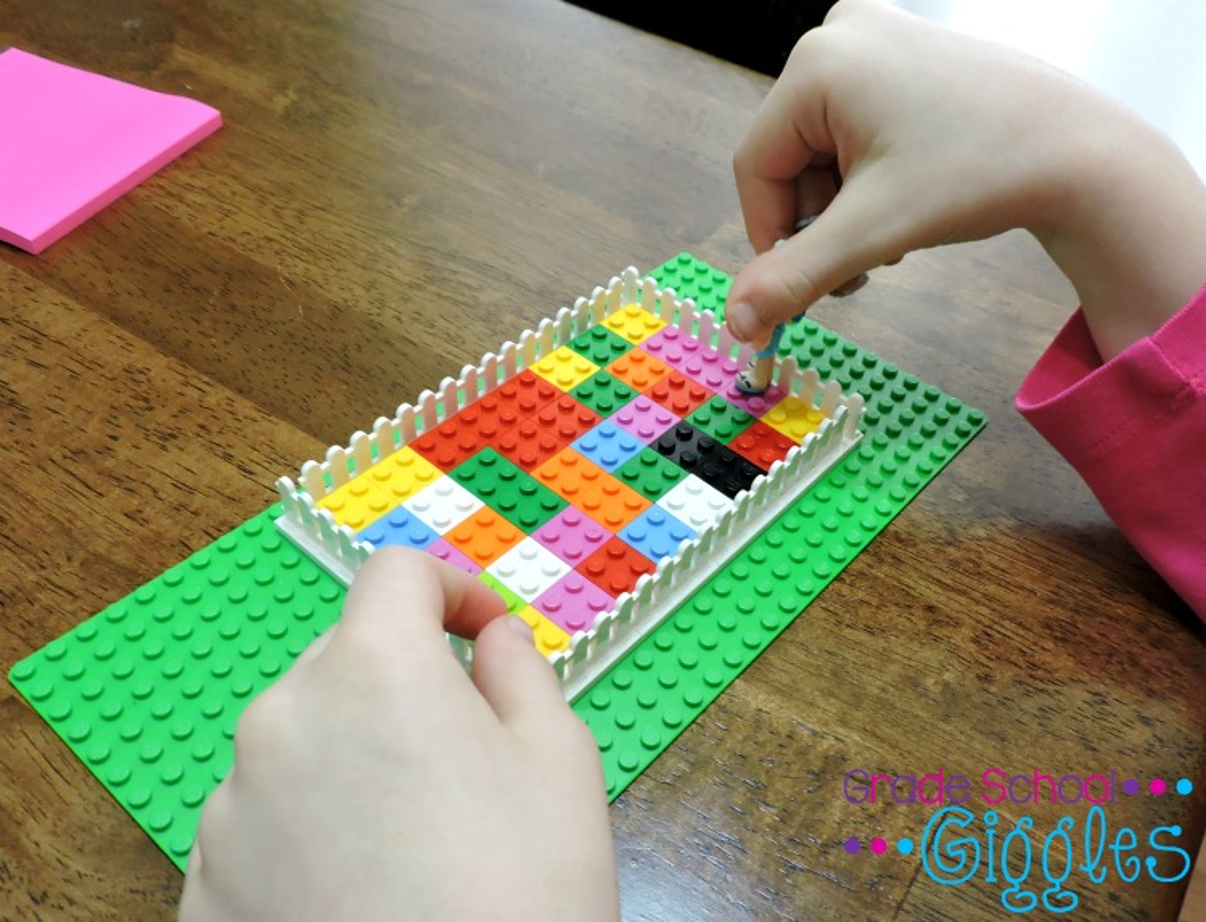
**Question:** what is distance of the orange lego brick at (590, 489) to the camera
Answer in cm. Number only.
**Answer:** 38.9

**Question:** what is distance of the yellow lego brick at (380, 489) to the camera
Answer in cm. Number only.
**Answer:** 38.2

**Question:** what is distance of the green lego baseplate at (283, 600) to the camera
Answer in cm. Number only.
**Answer:** 35.7

**Question:** what is distance of the red lego brick at (507, 406) to the camera
Answer in cm. Number only.
**Answer:** 40.5

**Question:** what is distance of the black lego brick at (708, 459) to the camera
Answer in cm. Number only.
**Answer:** 39.9

**Question:** Work out how far the yellow lego brick at (380, 489) is from the red lego brick at (507, 406). Answer in cm. Number only.
**Answer:** 4.5

**Question:** check: width of the green lego baseplate at (283, 600) < 16 centimeters? (Y/N)
**Answer:** Y

